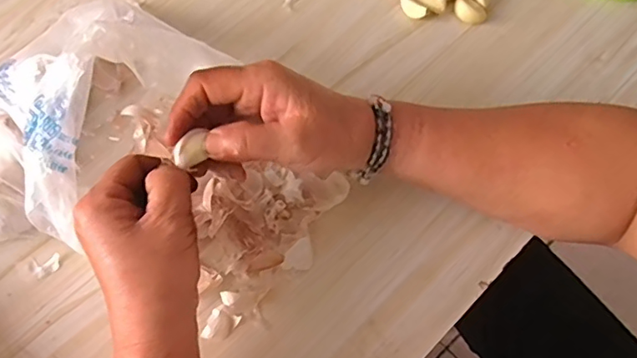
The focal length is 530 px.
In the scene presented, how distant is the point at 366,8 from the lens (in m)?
0.479

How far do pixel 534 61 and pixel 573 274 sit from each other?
0.935 ft

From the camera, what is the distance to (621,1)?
19.25 inches

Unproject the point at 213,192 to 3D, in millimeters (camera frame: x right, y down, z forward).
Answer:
(-75, 10, 376)

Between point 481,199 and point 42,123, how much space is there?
0.284 metres

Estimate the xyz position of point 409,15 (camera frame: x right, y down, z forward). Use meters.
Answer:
(0.077, -0.139, 0.471)

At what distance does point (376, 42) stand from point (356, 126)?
161 millimetres

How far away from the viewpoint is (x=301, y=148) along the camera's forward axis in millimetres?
313

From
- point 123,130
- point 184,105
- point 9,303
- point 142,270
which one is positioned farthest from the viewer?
point 123,130

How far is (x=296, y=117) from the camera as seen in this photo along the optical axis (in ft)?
1.024

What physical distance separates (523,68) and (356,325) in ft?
0.854

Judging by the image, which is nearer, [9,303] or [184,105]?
[184,105]

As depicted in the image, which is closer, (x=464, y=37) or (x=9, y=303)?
(x=9, y=303)

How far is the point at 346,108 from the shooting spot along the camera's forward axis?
33.2 centimetres

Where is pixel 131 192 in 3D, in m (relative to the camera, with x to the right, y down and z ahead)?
(-0.106, 0.008, 0.298)

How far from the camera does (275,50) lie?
0.453m

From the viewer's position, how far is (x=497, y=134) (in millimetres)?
355

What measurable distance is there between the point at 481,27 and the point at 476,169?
178 mm

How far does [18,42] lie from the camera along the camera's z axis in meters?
0.436

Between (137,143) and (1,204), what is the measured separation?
0.328 ft

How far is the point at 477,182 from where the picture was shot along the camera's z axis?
35.8 cm

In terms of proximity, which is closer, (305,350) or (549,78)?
(305,350)

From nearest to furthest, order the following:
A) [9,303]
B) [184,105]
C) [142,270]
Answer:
[142,270] → [184,105] → [9,303]
